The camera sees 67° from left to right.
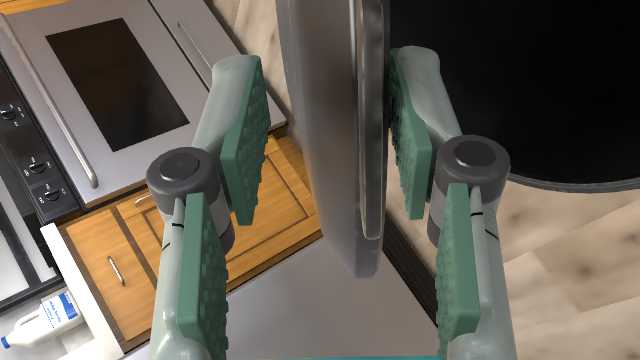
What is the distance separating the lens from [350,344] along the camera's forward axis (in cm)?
133.8

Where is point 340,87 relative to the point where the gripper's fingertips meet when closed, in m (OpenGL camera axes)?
(0.004, 0.009, -0.007)

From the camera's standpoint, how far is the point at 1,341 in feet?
5.321

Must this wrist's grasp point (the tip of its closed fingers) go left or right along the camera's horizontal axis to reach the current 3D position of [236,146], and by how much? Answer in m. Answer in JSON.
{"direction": "left", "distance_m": 0.021}

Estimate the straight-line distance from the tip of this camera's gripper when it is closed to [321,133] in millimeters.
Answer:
28

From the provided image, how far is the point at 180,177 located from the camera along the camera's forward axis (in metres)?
0.101

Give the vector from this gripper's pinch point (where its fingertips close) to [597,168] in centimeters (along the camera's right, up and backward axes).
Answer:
(20.5, -0.9, -22.6)

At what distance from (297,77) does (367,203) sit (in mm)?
63

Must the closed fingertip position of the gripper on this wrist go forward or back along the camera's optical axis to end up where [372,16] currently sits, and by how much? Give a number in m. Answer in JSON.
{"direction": "back", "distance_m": 0.028}

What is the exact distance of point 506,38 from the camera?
53.6 cm

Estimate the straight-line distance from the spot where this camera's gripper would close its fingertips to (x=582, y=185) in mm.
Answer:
278

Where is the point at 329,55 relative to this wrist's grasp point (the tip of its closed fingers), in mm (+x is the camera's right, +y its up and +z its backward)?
(1, 18, -6)

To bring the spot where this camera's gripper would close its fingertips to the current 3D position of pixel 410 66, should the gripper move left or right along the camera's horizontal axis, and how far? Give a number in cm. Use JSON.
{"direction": "right", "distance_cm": 2.2}

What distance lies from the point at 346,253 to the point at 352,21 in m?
0.108

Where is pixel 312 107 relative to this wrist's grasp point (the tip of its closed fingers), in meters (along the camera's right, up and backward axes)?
(-0.004, 0.006, -0.026)

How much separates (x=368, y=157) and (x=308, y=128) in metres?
0.051

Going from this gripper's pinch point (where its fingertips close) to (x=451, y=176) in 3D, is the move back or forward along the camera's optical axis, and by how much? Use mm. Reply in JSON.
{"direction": "back", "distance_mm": 37}

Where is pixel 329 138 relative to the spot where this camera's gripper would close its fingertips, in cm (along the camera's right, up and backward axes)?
(0.1, -0.4, -2.4)

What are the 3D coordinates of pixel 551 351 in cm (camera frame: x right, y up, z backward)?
(61.5, -45.6, -128.9)

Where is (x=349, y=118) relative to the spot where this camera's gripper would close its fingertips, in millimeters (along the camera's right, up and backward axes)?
(7, 0, -9)
